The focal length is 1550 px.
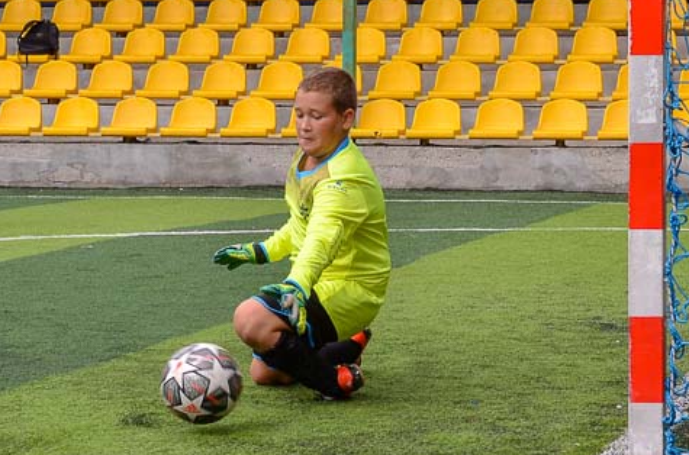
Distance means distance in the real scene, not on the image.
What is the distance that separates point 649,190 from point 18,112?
1393 centimetres

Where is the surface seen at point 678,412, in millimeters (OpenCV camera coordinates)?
(937, 520, 4380)

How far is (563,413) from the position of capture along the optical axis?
453 cm

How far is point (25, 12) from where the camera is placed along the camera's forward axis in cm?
1996

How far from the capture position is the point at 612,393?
4.85 meters

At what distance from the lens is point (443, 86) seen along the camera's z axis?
54.8 feet

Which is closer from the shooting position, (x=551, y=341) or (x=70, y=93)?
(x=551, y=341)

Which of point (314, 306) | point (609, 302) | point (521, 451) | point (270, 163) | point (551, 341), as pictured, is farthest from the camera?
point (270, 163)

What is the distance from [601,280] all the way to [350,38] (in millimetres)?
7715

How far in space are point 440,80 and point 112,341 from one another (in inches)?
440

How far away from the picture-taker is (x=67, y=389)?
4.96m

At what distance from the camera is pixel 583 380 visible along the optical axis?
5104 millimetres

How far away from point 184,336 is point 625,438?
7.84 feet

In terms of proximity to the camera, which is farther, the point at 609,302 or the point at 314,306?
the point at 609,302

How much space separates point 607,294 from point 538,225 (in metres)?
3.88

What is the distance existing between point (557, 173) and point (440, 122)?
1.49 metres

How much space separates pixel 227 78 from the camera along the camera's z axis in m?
17.4

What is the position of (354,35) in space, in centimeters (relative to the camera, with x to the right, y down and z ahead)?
(10, -190, 1536)

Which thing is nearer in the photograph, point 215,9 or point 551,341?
point 551,341

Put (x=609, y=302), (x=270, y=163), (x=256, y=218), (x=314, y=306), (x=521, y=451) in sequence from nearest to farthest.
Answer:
1. (x=521, y=451)
2. (x=314, y=306)
3. (x=609, y=302)
4. (x=256, y=218)
5. (x=270, y=163)

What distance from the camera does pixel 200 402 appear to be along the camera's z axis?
4.28m

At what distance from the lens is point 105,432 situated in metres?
4.28

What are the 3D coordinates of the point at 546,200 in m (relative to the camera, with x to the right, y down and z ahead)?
(1.80, -0.24, 13.87)
